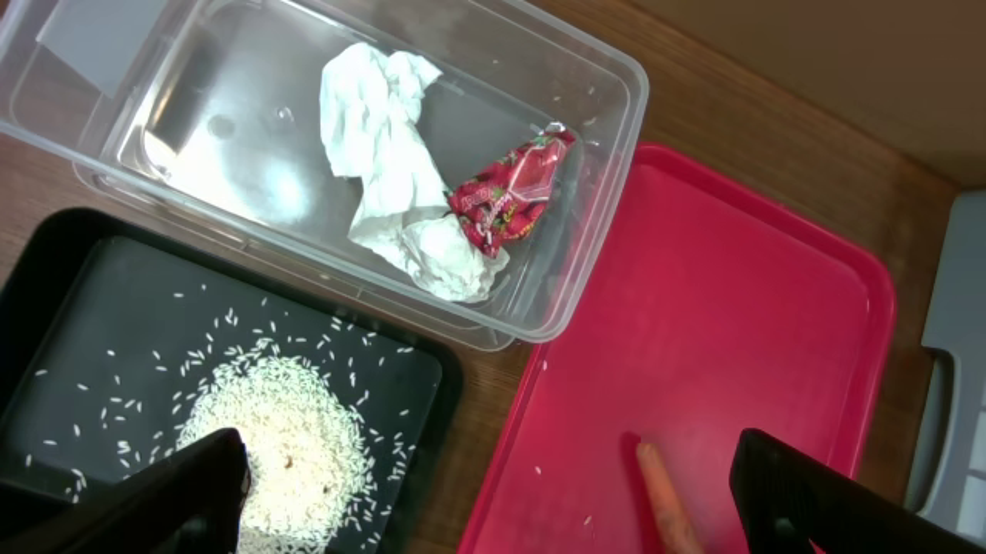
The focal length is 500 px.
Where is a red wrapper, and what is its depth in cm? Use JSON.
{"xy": [498, 202], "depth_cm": 35.4}
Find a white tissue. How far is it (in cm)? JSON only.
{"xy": [375, 85], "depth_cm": 33.4}
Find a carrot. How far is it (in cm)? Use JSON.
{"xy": [672, 522], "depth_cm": 36.5}
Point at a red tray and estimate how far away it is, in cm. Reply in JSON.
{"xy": [724, 339], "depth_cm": 41.5}
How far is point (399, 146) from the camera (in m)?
0.329
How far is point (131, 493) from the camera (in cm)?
6.7
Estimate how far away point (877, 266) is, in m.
0.440
